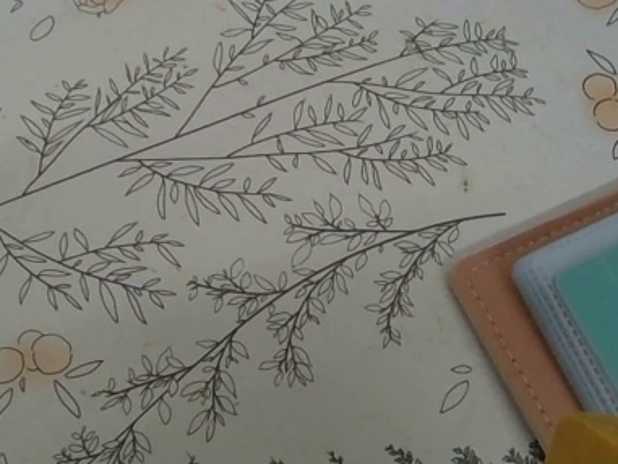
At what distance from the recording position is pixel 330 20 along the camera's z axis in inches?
6.74

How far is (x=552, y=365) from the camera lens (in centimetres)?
15.1

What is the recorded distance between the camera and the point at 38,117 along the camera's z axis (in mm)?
154

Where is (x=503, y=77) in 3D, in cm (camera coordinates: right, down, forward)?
(5.0, -4.1, 17.3)

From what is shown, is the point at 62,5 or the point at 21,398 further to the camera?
the point at 62,5

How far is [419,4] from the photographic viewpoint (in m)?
0.175

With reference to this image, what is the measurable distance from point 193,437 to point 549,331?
81 millimetres

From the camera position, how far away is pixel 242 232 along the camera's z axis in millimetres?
154

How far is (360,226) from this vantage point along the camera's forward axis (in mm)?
158

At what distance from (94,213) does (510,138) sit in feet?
0.346

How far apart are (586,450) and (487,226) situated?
7.7 cm

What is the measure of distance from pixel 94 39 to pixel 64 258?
59 millimetres

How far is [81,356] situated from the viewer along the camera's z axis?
0.142 meters

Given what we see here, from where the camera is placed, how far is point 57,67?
0.158 meters

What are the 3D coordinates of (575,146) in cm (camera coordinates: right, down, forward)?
(6.6, -2.2, 17.0)

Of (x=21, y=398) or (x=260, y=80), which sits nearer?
(x=21, y=398)
